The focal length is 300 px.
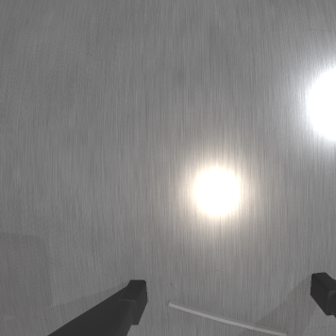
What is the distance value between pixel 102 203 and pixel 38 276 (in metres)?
0.058

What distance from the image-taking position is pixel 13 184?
15.1 centimetres

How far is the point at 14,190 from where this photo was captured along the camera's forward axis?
5.93 inches

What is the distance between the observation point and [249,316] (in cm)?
13.1

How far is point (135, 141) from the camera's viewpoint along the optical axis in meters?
0.140

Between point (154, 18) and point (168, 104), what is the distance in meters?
0.047

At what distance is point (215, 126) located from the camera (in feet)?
0.441

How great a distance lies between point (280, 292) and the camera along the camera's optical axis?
0.129 m

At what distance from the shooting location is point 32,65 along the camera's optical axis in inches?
5.91

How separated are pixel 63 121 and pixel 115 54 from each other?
42 mm

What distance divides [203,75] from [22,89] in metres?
0.099

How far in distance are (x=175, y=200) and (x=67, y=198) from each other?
5.5 cm

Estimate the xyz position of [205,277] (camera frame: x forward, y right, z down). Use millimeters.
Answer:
(134, 17, 51)

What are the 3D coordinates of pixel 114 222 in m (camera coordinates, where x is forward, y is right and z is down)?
(0.141, -0.026, 0.026)

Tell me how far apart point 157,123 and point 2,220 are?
0.103 metres

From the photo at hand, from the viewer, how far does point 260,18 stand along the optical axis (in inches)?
5.17

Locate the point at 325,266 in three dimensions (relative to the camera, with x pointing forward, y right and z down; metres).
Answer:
(0.125, 0.074, 0.048)

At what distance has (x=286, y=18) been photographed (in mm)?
129
